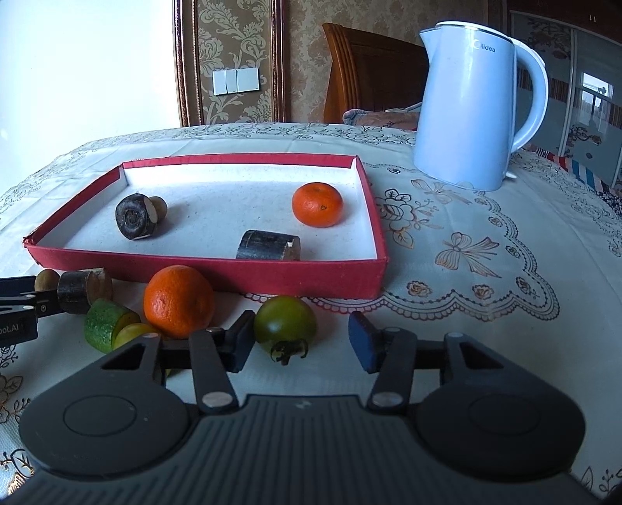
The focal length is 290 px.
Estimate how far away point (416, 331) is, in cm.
16.4
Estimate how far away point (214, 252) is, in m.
0.23
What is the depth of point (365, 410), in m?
0.05
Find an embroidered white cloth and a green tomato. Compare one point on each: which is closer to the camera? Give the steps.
Embroidered white cloth: pixel (517, 267), depth ≈ 20.6 cm
Green tomato: pixel (286, 323), depth ≈ 12.4 cm
Depths: 12.4 < 20.6
Answer: green tomato
